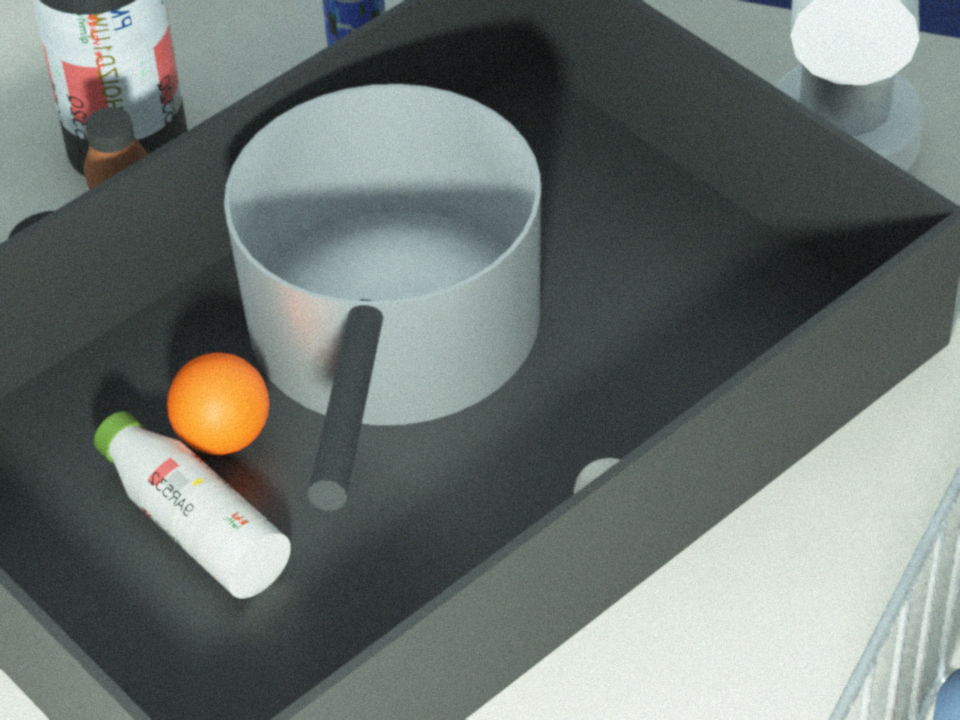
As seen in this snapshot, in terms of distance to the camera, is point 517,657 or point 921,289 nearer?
point 517,657

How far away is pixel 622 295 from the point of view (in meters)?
1.67

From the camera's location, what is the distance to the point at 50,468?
158.5 cm

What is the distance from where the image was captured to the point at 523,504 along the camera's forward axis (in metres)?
1.55

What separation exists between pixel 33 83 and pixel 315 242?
28.2 cm

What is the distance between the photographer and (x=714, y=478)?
1499 millimetres

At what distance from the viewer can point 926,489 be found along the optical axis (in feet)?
5.08

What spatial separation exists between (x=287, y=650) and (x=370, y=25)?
17.60 inches

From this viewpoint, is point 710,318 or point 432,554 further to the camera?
point 710,318

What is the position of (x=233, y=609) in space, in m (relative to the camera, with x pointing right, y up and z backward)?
(-0.148, -0.150, -1.504)

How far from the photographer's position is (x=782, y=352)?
147.0cm

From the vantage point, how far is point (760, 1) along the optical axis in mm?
3211

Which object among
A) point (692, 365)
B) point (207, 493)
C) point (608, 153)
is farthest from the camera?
point (608, 153)

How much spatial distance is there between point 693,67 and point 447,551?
0.38 m

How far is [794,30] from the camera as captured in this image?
1.63 metres

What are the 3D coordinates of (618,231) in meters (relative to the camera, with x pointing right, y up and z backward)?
(0.095, 0.088, -1.707)

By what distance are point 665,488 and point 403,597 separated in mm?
174

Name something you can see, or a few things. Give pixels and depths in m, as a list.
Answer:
- pot (386, 235): 1.708 m
